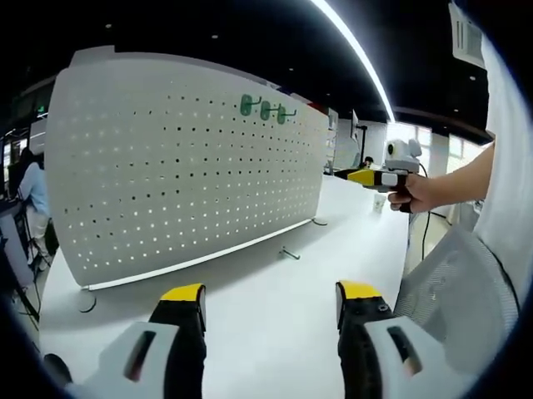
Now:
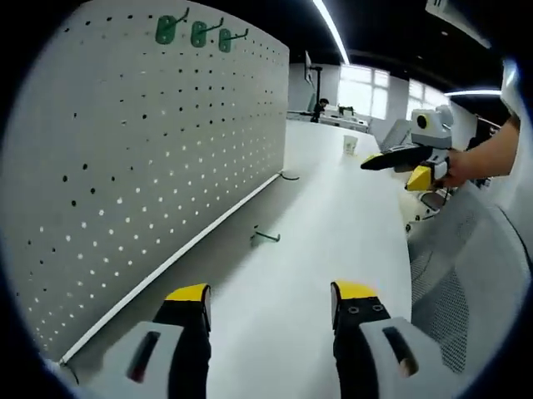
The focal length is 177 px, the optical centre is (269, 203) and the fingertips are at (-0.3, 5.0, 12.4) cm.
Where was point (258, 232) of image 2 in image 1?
[285, 250]
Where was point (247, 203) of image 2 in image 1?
[280, 234]
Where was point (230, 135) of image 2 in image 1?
[272, 182]
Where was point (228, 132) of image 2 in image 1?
[271, 180]
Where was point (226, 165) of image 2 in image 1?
[265, 203]
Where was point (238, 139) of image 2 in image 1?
[278, 186]
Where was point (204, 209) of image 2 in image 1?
[234, 233]
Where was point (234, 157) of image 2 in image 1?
[272, 199]
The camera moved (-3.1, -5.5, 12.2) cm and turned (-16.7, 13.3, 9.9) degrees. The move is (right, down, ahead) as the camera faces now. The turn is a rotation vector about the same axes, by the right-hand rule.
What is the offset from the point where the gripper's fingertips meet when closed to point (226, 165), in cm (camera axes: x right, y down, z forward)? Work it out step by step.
In image 1: (265, 203)
Lens distortion: too large to triangulate
Depth ~ 29.1 cm
Right of the camera ~ -7.3 cm
Down from the camera ~ -6.6 cm
From the fingertips = (right, down, depth) - fingertips = (-7.3, -6.6, 29.1) - (-0.3, 5.0, 12.4) = (-7.0, -11.6, 16.7) cm
Between the fingers? no
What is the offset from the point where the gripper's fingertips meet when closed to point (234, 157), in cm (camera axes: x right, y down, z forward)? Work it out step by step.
In image 1: (272, 199)
Lens distortion: too large to triangulate
Depth ~ 30.2 cm
Right of the camera ~ -6.2 cm
Down from the camera ~ -8.1 cm
From the fingertips = (right, down, depth) - fingertips = (-6.2, -8.1, 30.2) - (-0.3, 5.0, 12.4) = (-5.9, -13.1, 17.8) cm
Between the fingers? no
